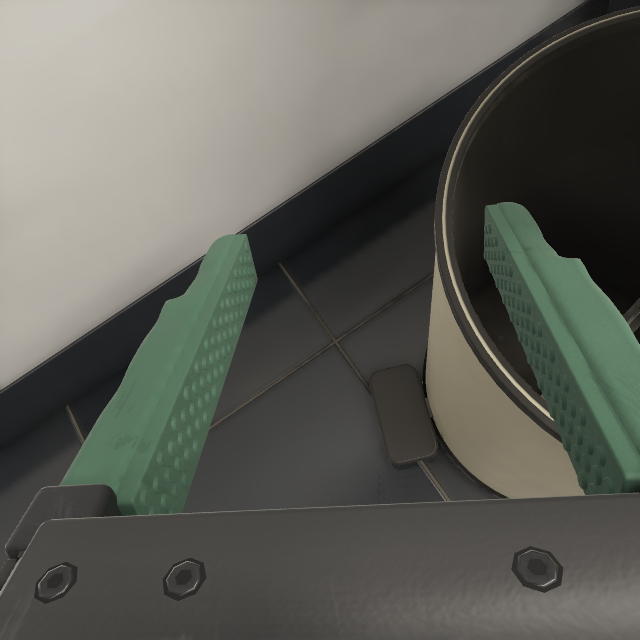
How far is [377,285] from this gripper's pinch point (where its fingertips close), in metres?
0.459

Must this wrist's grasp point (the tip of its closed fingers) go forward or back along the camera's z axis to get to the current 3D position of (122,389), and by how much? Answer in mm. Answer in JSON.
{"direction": "back", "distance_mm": 59}

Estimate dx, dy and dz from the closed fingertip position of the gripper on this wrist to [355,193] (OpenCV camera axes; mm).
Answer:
(27, -123, 457)

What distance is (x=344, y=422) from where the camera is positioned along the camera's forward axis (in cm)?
57.6

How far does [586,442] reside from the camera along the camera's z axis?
86 mm

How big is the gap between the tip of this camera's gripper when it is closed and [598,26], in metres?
0.211

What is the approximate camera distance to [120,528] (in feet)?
0.216

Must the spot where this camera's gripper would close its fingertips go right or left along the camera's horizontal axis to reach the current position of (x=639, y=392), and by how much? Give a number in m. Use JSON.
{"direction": "right", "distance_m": 0.036}

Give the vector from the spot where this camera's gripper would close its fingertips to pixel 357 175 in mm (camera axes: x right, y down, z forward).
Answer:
(28, -137, 430)

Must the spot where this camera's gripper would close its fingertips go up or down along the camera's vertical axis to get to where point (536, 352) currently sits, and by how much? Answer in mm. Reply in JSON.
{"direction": "down", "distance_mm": 30}

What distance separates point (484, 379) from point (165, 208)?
330mm

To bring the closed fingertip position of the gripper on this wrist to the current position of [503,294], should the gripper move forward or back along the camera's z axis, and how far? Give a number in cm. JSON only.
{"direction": "back", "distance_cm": 2.7}

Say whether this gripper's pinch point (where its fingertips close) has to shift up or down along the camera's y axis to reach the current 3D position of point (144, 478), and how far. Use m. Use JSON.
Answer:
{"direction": "down", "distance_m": 0.049}

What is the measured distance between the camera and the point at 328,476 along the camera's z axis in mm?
561

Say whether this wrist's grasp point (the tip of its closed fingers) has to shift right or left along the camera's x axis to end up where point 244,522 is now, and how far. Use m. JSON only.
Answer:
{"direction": "left", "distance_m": 0.023}

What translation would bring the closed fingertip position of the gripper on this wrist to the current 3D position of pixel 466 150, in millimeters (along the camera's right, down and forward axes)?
(59, -61, 102)

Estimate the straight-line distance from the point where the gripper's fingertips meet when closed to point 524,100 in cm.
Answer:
19.6

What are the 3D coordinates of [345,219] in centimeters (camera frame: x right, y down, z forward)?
(3.1, -12.3, 65.7)

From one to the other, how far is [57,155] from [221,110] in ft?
0.413

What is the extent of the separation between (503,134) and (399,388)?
281 millimetres
